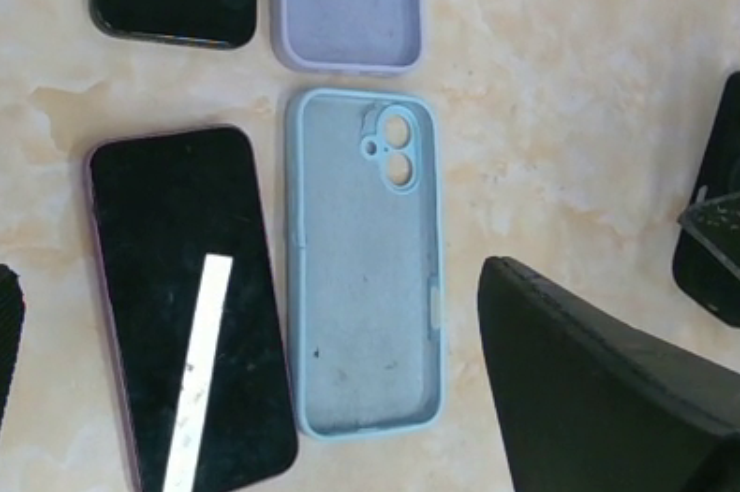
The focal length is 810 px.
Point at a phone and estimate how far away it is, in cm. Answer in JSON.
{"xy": [177, 197], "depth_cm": 32.0}
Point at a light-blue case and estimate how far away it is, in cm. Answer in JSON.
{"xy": [364, 219], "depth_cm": 36.7}
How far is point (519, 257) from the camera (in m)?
0.411
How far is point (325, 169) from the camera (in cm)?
36.0
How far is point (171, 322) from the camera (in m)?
0.316
